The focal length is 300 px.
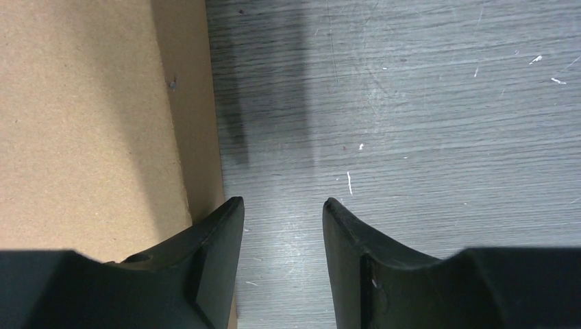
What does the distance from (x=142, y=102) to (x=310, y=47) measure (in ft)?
0.241

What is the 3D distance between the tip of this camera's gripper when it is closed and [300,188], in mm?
28

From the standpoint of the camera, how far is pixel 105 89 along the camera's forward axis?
0.103 meters

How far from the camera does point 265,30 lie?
127mm

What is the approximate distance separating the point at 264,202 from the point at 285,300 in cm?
10.5

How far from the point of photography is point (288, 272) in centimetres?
21.9

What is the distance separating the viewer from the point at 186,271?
2.64 inches

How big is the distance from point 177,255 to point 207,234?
18mm

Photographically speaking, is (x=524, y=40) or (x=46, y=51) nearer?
(x=46, y=51)

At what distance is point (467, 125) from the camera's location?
152 mm

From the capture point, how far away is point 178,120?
0.371 ft

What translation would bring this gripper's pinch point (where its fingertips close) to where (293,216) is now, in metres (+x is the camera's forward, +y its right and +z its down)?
(0.038, 0.007, 0.012)

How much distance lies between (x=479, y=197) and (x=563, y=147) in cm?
4.8

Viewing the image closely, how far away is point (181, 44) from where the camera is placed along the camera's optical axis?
11.0 centimetres

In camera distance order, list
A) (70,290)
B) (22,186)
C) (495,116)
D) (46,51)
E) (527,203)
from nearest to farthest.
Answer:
(70,290)
(46,51)
(22,186)
(495,116)
(527,203)

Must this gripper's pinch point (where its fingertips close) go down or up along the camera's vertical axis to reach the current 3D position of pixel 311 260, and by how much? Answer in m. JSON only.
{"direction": "down", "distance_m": 0.047}

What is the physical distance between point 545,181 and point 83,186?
242 mm

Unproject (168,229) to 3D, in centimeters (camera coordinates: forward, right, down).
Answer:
(12.8, -5.2, 2.7)

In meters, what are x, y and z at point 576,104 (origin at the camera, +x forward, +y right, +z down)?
(0.145, 0.144, -0.032)

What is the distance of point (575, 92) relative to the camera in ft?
0.466

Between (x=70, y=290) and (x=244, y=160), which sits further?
(x=244, y=160)

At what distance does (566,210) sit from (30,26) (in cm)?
28.4

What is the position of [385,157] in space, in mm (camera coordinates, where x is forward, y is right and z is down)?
(163, 54, -6)

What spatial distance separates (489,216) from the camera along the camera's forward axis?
7.39 inches

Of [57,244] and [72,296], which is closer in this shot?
[72,296]

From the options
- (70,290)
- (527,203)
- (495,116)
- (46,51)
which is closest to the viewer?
(70,290)

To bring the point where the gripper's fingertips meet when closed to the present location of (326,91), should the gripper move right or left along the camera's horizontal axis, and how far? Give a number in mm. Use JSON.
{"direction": "right", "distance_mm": 22}
